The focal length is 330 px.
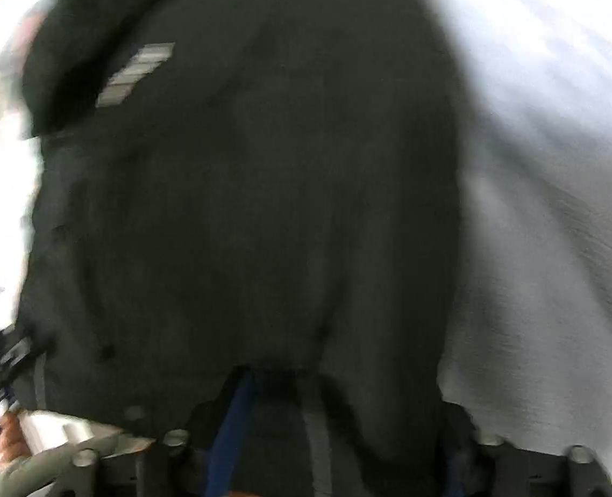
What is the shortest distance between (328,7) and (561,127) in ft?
0.322

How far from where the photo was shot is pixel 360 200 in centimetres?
10.6

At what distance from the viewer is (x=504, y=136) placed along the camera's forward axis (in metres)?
0.084

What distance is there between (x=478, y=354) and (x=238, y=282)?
0.090 metres

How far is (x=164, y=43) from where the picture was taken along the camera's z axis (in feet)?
0.510

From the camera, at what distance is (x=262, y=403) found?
11.8 centimetres

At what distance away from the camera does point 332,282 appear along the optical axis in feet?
0.360

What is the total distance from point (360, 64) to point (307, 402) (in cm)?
12.5

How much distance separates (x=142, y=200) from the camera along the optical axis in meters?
0.155

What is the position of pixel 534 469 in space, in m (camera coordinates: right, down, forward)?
(0.055, 0.052, 0.052)

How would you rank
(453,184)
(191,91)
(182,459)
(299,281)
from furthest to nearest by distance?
(191,91) → (299,281) → (453,184) → (182,459)

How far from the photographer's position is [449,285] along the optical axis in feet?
0.306

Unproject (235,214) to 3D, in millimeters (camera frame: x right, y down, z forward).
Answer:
(-27, -13, 127)

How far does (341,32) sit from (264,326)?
117mm

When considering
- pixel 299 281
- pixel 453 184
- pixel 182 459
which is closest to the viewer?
pixel 182 459

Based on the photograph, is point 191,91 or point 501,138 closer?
point 501,138

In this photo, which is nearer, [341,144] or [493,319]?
[493,319]

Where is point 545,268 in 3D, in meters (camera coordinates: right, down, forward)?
(0.070, 0.004, 0.079)

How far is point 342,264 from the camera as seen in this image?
0.108 metres

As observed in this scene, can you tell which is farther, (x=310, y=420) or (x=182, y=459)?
(x=310, y=420)

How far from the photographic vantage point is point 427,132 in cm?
9.6

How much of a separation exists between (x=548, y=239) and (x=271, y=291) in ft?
0.312
